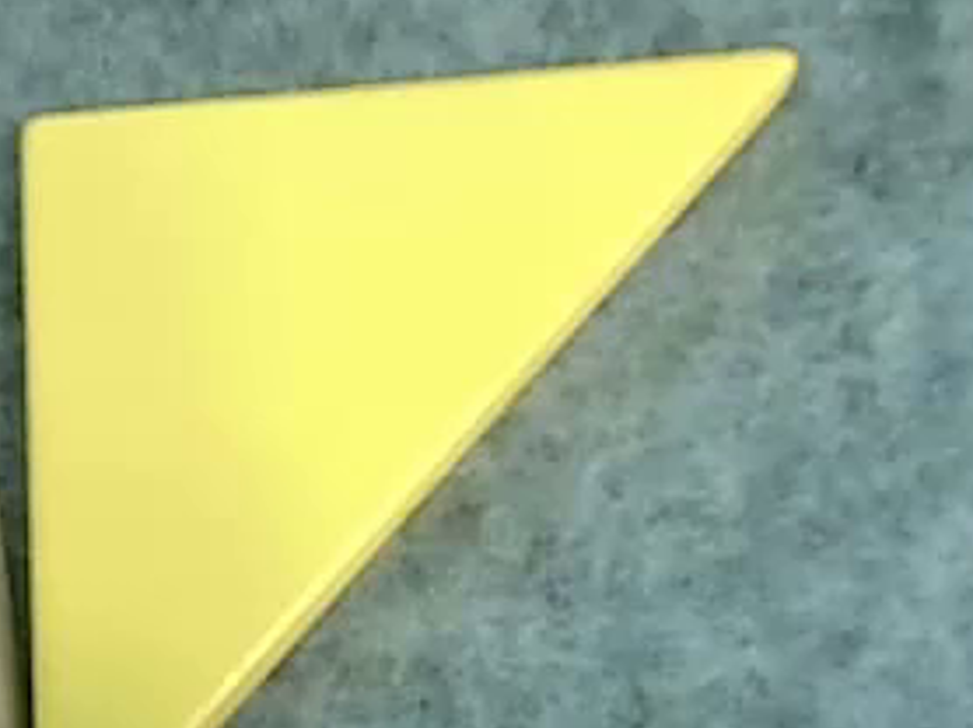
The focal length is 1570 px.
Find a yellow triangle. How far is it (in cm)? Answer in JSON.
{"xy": [295, 295], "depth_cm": 13.4}
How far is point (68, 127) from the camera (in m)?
0.140
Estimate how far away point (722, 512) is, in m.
0.136
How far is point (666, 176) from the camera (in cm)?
13.3
